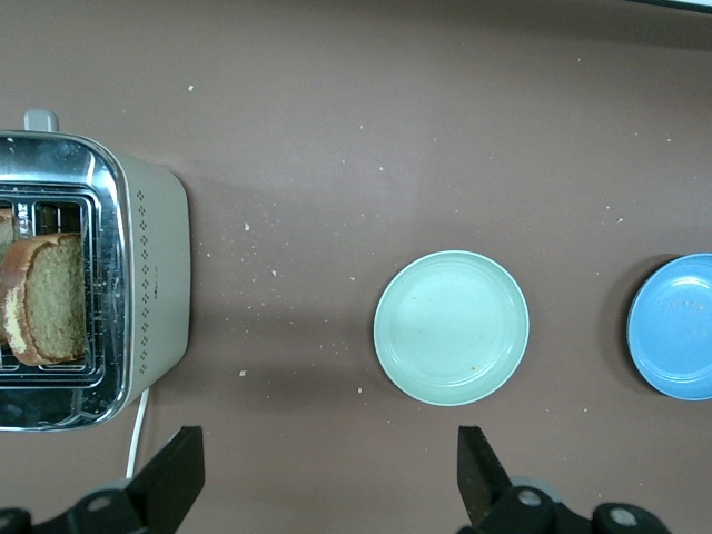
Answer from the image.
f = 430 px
If the next step is backing off from the toaster, which way, left or right in the camera image, should the gripper head?
right
If I pad the canvas so the toaster ends up centred, which side needs no padding, right or left?
right
